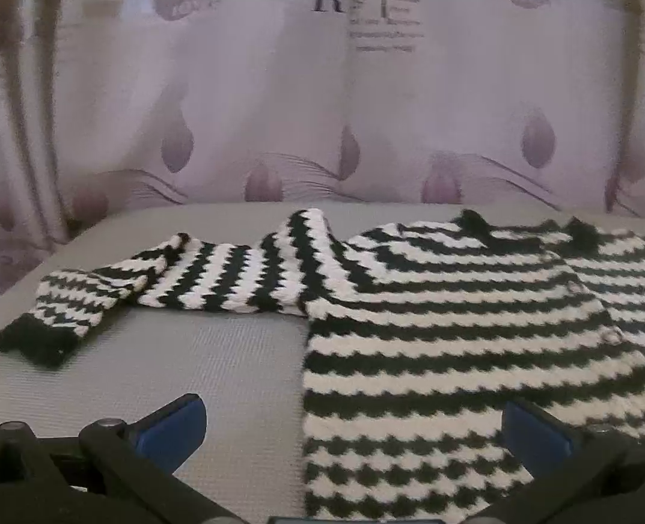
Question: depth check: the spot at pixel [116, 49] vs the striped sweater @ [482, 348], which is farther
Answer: spot at pixel [116, 49]

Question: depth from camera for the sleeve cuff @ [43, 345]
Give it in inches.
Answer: 11.8

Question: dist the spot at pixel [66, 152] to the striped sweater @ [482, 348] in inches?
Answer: 24.5

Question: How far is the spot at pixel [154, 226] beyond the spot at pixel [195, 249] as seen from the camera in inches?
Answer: 4.0

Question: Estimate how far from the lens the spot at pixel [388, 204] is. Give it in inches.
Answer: 24.2

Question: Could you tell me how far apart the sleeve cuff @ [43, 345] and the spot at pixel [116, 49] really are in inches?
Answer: 17.7

